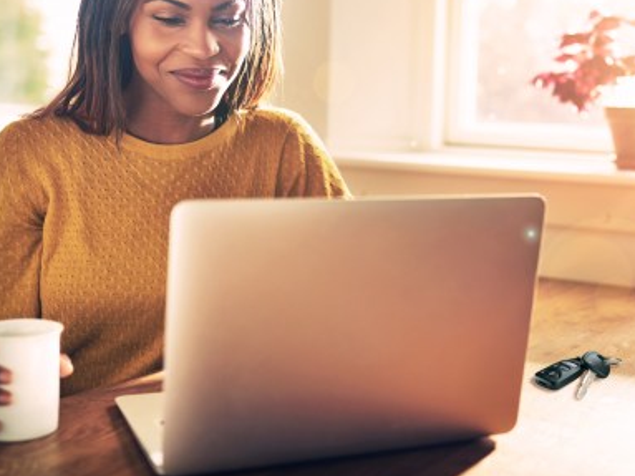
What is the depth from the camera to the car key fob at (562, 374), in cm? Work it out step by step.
Opposite edges: (537, 385), (583, 362)
Actual size across the line of sight ~ 5.9 cm
Size in pixels = sqrt((583 - 537)**2 + (385 - 362)**2) = 51 px
Focal length ~ 950 px
Depth = focal length * actual size / size in pixels = 950 * 5.9 / 51 = 109.9 cm
